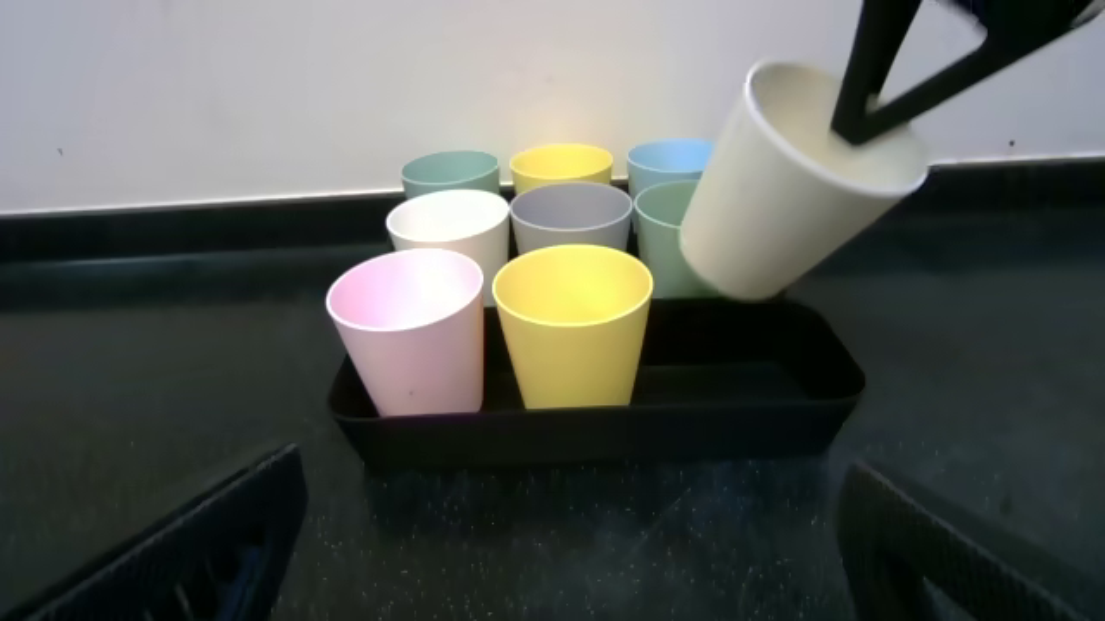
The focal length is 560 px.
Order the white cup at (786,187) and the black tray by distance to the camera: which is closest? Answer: The white cup
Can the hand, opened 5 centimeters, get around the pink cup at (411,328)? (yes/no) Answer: No
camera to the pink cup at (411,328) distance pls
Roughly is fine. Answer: 25 centimeters
